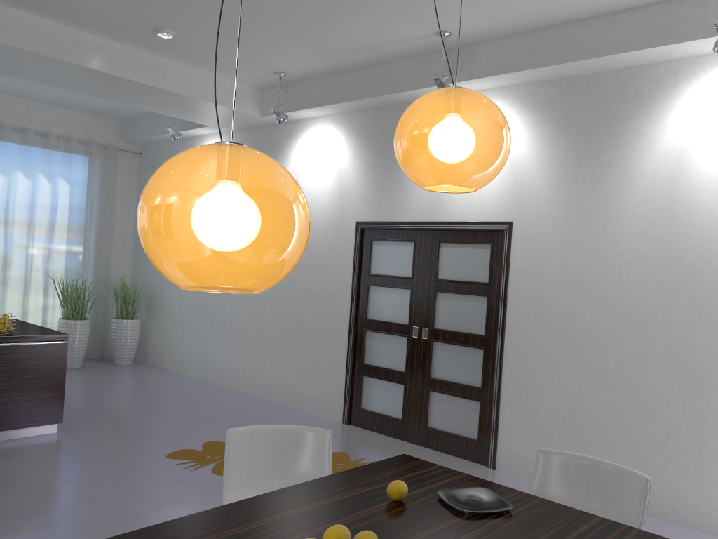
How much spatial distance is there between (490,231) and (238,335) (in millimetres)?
3622

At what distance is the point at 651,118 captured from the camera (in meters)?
4.45

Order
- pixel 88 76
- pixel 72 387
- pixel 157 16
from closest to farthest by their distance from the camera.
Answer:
pixel 157 16 → pixel 88 76 → pixel 72 387

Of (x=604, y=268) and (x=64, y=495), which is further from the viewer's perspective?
(x=604, y=268)

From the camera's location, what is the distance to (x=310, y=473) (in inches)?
116

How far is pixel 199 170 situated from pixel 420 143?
2.64ft

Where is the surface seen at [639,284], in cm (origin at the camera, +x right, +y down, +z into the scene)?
(201, 11, 445)

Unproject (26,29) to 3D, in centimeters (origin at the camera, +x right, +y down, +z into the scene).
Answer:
(-274, -198, 514)

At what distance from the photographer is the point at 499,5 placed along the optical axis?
14.4 ft

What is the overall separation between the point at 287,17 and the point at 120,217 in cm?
547

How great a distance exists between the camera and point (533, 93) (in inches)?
200

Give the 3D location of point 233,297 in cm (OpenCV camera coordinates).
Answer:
(-155, 35, 767)

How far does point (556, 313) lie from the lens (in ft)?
16.0

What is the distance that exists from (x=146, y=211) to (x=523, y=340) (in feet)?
14.0

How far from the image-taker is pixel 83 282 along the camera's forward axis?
328 inches

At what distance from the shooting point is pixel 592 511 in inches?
108

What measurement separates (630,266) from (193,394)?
493 centimetres

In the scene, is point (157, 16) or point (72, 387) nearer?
point (157, 16)

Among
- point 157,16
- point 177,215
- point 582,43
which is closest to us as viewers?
point 177,215

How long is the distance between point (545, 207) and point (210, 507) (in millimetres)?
3316

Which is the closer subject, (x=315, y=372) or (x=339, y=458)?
(x=339, y=458)

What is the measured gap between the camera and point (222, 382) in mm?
7740

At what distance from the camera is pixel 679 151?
4.32 m
